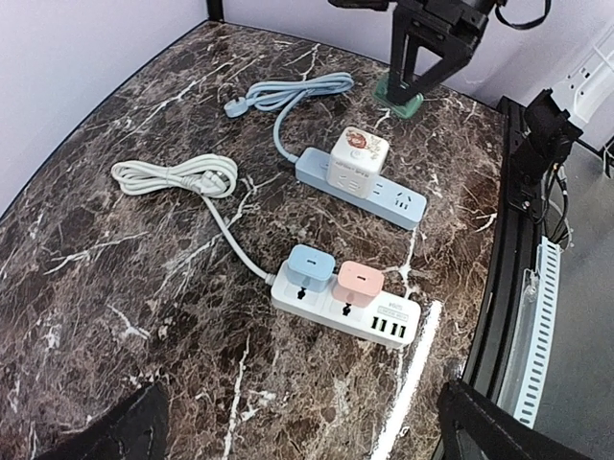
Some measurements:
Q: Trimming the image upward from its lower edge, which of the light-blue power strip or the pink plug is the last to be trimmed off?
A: The light-blue power strip
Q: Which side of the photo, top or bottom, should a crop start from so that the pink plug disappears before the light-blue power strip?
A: Bottom
